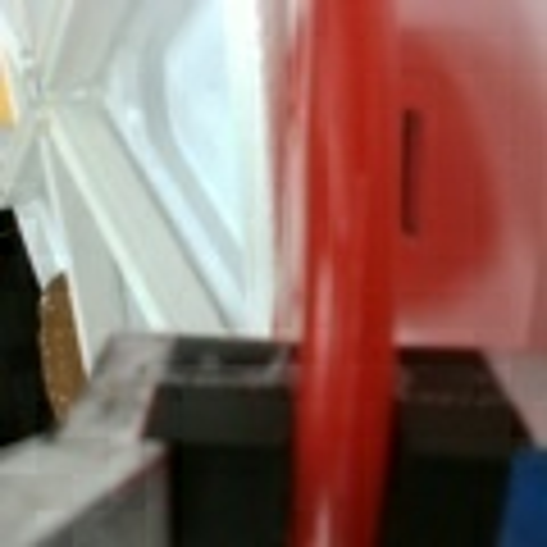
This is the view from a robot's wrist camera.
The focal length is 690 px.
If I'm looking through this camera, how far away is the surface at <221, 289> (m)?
0.125 m
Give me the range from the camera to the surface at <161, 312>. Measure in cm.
12.2 cm
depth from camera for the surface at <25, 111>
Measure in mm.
170 mm
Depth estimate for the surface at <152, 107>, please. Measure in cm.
14.2 cm
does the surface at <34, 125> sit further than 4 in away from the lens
Yes
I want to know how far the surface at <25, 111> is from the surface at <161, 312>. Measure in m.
0.079 m
